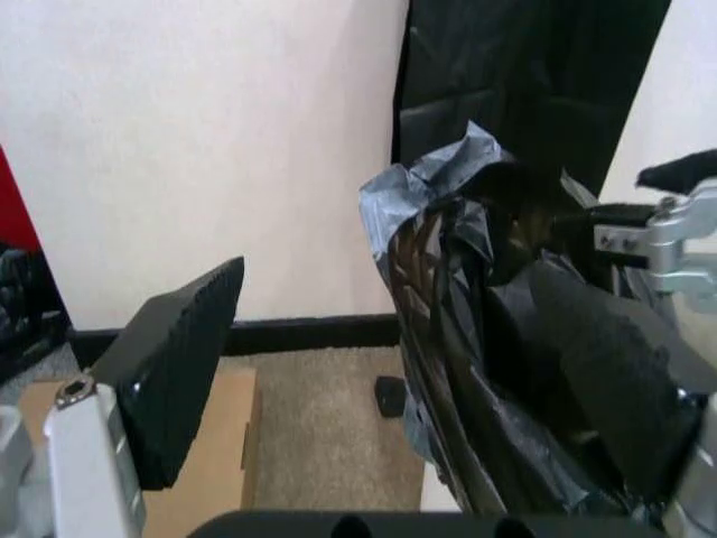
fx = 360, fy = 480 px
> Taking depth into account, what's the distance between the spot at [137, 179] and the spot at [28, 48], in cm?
14.0 cm.
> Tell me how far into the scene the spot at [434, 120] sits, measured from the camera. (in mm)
426 mm.
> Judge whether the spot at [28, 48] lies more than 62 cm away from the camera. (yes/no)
No.
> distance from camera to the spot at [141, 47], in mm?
399 mm.
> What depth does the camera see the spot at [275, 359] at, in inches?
23.8 in.
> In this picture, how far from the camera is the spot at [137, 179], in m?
0.462 m.
